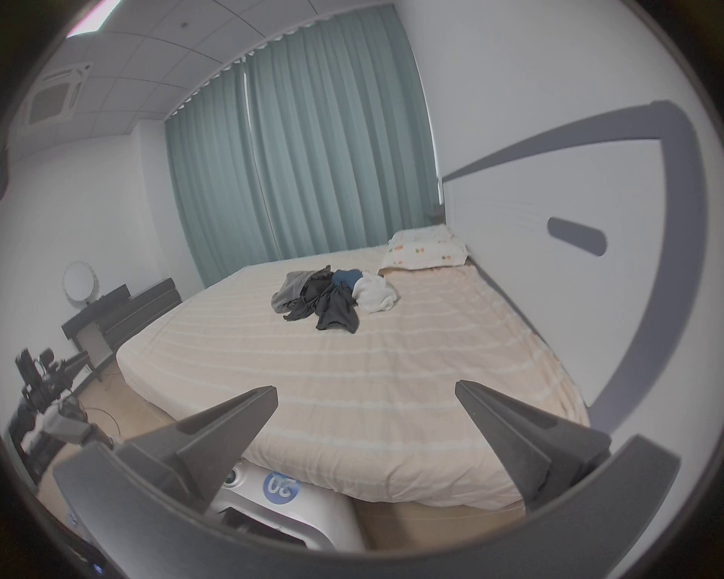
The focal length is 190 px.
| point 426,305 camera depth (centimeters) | 62.2 |
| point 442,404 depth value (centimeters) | 30.7 |
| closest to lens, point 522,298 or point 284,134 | point 522,298 |
